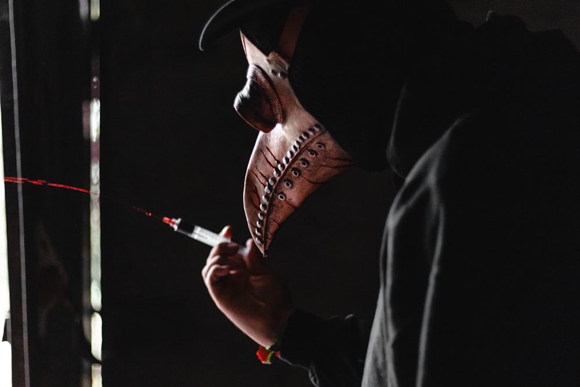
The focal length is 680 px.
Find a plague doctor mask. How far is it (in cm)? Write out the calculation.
Location: (282, 138)
Edges: (267, 251), (289, 13)
Size in pixels = √((289 − 267)² + (251 − 13)²) = 239 px
Real size ≈ 25.9 cm
Distance = focal length × real size / size in pixels = 680 × 25.9 / 239 = 73.7 cm
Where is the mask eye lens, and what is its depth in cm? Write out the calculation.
Location: (258, 101)
Edges: (250, 65), (265, 132)
Size in pixels = √((265 − 250)² + (132 − 65)²) = 69 px
Real size ≈ 7.2 cm
Distance = focal length × real size / size in pixels = 680 × 7.2 / 69 = 71.0 cm
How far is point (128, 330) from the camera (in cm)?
104.5
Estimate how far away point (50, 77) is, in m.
0.902
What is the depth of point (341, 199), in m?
1.050
